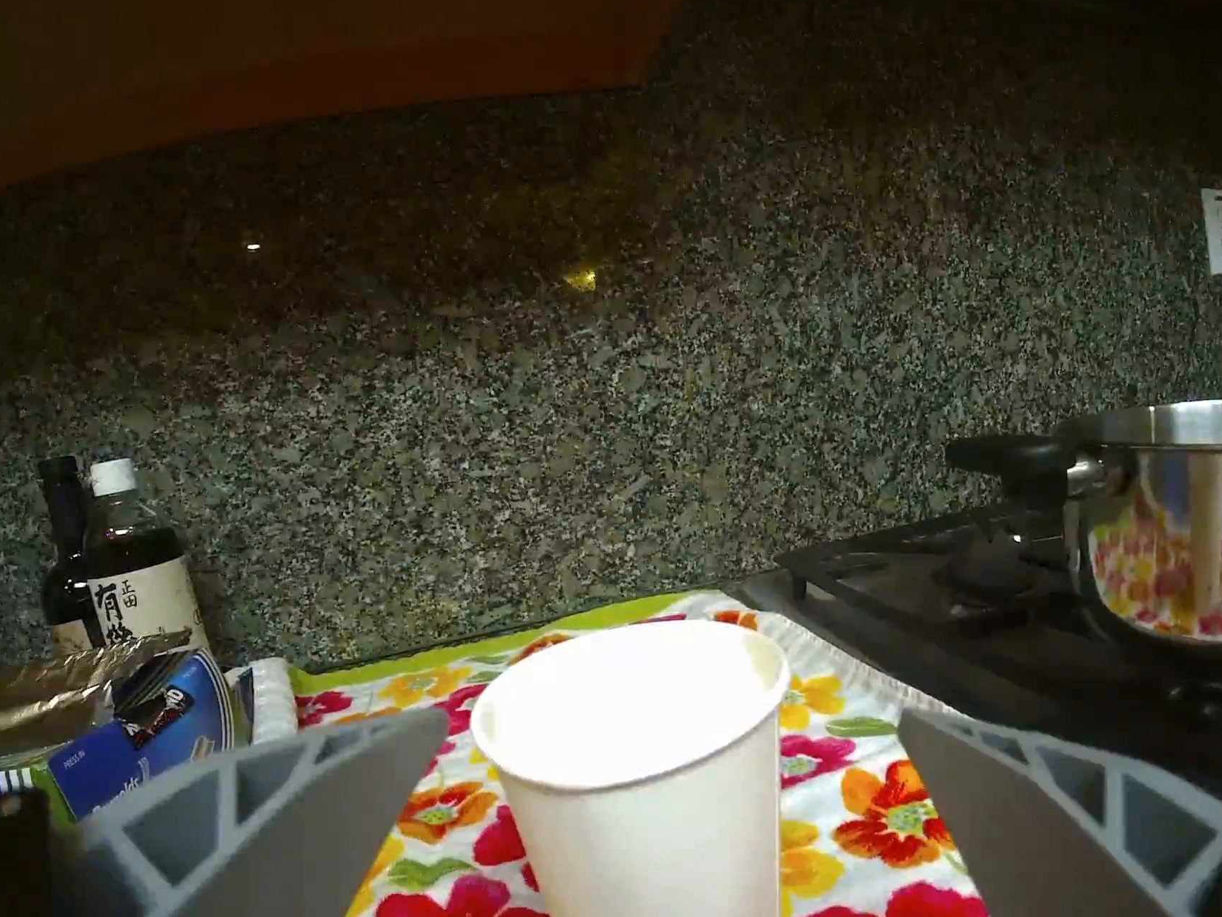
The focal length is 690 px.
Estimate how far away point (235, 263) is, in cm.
51.8
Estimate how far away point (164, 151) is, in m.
0.488
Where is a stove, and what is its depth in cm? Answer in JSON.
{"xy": [960, 604], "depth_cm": 44.8}
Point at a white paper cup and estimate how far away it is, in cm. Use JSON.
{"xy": [629, 742], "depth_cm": 21.1}
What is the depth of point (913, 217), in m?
0.667
